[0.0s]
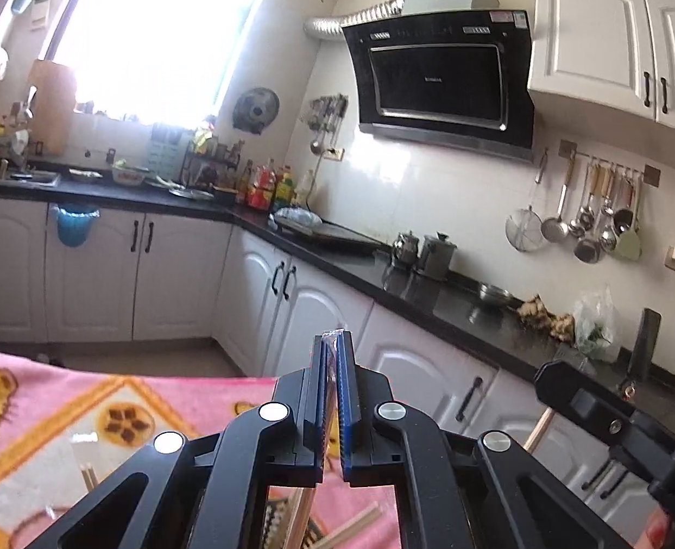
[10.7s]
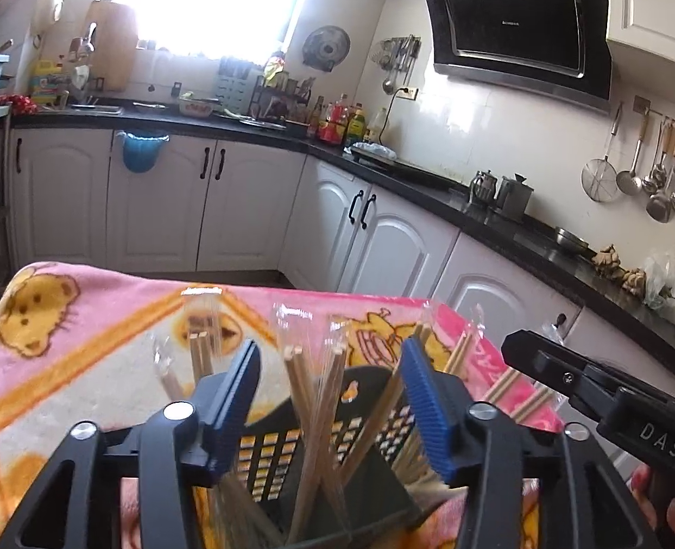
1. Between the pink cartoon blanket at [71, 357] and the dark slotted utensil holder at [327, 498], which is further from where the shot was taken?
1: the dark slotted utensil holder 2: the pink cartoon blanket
2
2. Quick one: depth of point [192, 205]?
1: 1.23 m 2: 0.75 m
1
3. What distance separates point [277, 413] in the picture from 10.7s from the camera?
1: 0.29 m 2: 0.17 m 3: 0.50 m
2
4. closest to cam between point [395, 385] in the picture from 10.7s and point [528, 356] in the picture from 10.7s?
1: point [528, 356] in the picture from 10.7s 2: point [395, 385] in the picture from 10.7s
1
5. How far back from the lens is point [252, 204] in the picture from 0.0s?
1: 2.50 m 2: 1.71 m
2
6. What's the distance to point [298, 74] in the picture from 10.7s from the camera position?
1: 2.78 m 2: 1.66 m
2
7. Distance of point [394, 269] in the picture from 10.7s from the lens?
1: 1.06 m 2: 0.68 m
1
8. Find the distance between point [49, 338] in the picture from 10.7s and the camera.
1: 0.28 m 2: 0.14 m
1
